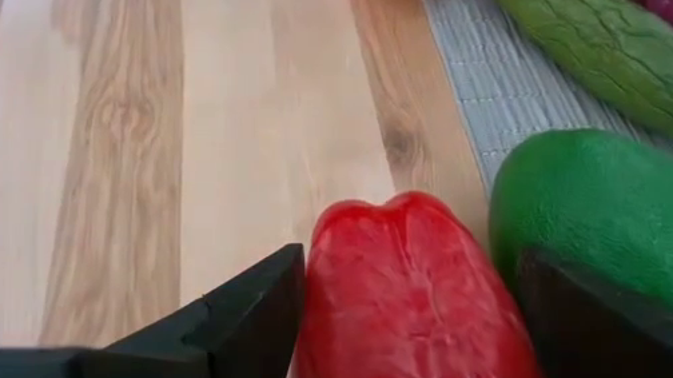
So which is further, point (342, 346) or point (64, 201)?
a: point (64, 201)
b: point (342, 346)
a: point (64, 201)
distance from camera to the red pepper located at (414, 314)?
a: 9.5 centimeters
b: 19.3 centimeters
a: 9.5 centimeters
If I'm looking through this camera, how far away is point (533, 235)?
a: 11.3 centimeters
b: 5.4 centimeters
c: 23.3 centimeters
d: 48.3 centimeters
a: 11.3 centimeters
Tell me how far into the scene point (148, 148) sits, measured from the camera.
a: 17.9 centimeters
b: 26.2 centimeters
a: 17.9 centimeters
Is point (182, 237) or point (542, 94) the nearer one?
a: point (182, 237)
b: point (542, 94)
a: point (182, 237)
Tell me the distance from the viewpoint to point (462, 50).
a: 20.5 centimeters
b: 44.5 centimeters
a: 20.5 centimeters
